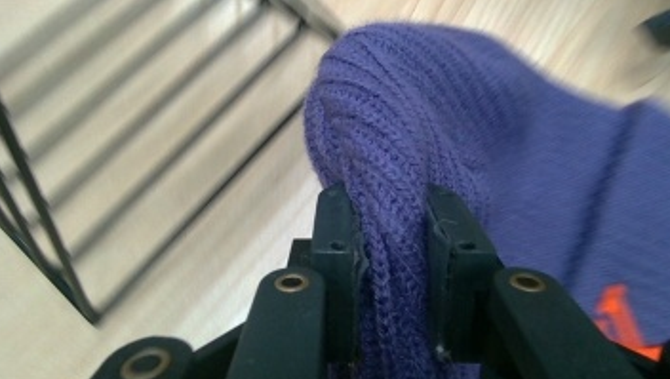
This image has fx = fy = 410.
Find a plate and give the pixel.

Plate not visible

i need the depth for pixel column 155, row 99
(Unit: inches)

~9.2 inches

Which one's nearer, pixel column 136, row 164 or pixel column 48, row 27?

Pixel column 136, row 164

